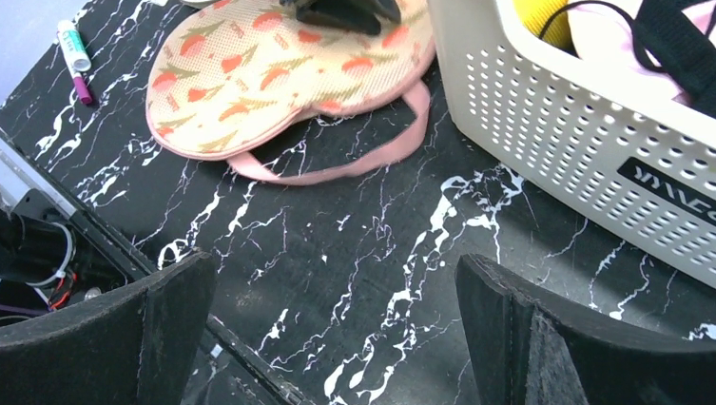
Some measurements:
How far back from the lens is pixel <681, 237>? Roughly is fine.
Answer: 23 cm
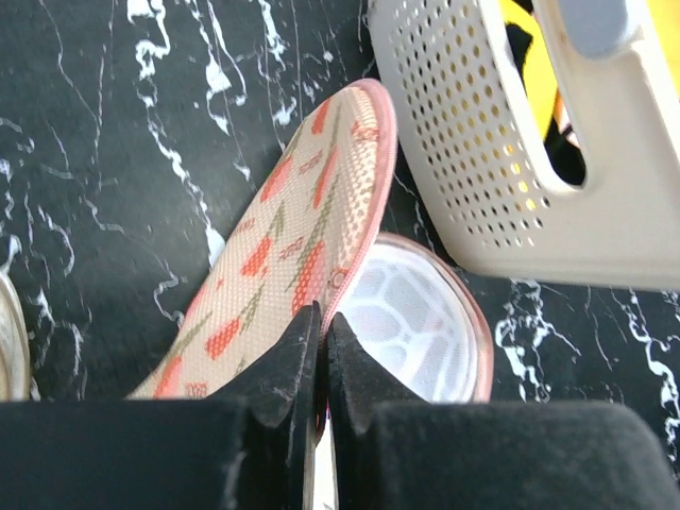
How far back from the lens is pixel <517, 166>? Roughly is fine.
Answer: 24 cm
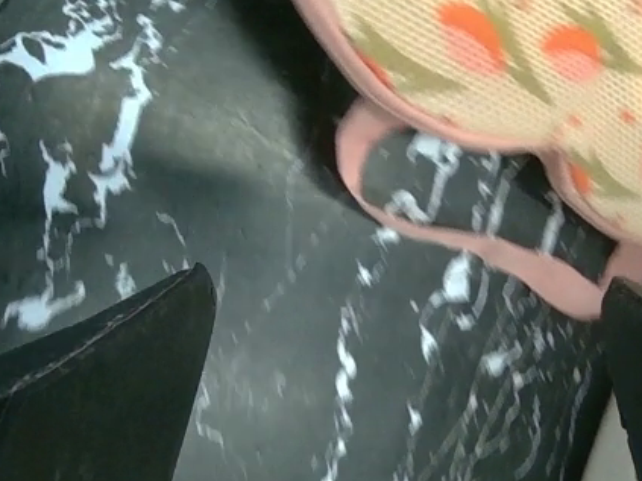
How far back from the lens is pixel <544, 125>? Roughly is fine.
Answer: 22 cm
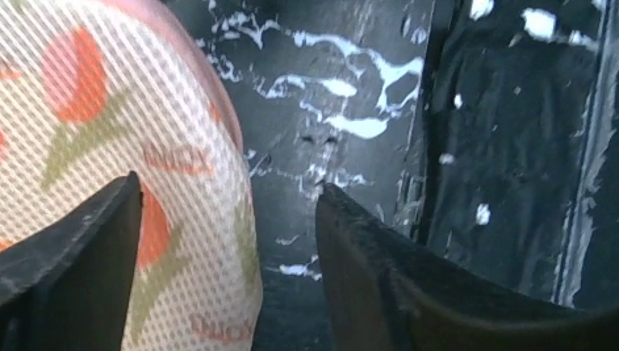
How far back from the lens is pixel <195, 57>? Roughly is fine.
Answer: 14 cm
